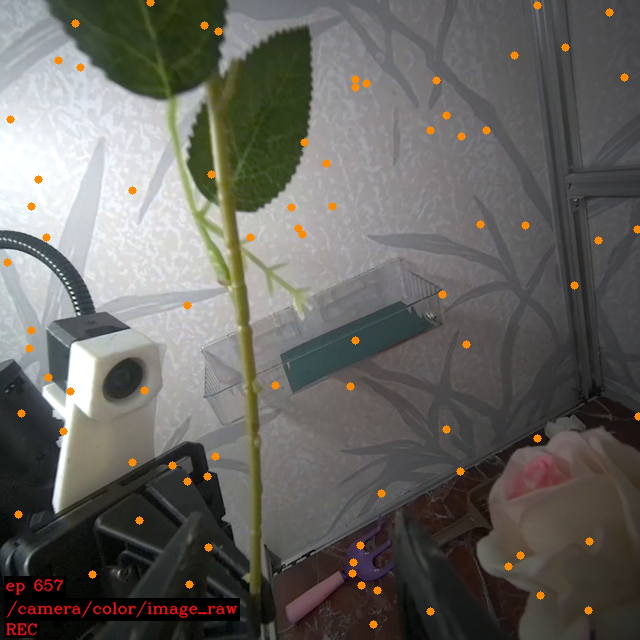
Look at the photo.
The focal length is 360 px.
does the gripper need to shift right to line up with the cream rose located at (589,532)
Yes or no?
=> yes
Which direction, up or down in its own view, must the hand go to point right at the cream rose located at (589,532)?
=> down
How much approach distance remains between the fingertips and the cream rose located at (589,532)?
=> 2.0 cm
